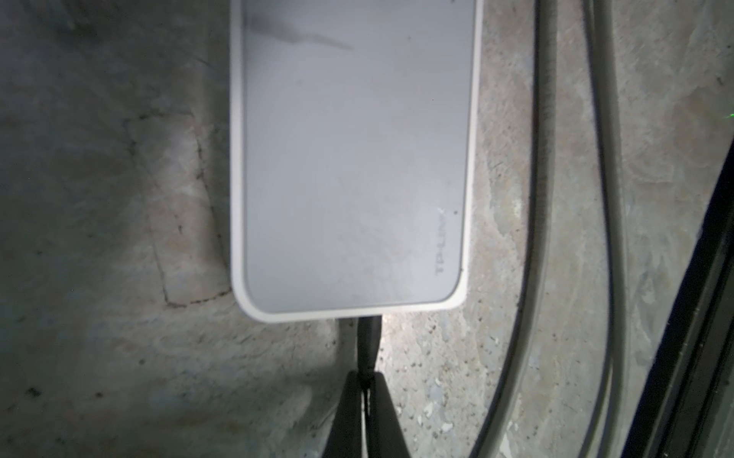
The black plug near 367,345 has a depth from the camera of 9.1 centimetres.
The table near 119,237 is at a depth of 7.6 centimetres.
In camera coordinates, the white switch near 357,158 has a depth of 7.5 centimetres.
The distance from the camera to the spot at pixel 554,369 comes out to 12.7 centimetres.
